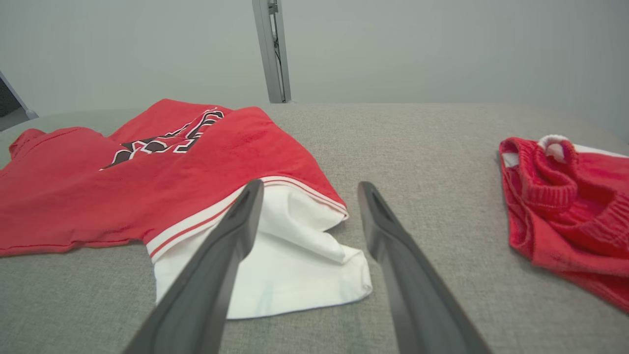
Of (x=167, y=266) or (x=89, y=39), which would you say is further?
(x=89, y=39)

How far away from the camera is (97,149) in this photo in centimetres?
24.7

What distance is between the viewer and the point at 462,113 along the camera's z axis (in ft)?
1.092

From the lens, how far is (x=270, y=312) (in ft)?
0.457

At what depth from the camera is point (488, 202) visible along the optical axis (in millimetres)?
193

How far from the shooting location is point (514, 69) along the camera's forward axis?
0.564 m

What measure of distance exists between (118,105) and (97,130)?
21.25 inches

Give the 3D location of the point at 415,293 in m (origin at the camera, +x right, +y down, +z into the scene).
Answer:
(0.027, 0.031, 0.061)

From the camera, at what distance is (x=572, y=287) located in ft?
0.453

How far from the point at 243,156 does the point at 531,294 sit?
8.72 inches

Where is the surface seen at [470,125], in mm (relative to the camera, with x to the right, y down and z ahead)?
(202, -63, 300)

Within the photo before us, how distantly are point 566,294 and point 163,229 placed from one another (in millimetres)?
267

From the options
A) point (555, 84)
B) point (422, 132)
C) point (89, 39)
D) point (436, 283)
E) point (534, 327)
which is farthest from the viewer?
point (89, 39)

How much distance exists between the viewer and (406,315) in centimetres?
6.0

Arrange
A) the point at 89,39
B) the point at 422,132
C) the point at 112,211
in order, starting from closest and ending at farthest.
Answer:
the point at 112,211 < the point at 422,132 < the point at 89,39

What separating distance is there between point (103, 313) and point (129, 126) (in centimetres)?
24.1

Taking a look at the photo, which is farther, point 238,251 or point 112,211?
point 112,211

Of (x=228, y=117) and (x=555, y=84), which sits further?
(x=555, y=84)

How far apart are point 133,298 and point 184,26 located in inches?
26.65

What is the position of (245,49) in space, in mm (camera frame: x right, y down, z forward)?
(-174, -324, 618)

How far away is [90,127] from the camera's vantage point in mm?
370

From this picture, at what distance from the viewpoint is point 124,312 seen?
14.4 centimetres

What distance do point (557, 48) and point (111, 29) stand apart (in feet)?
3.692
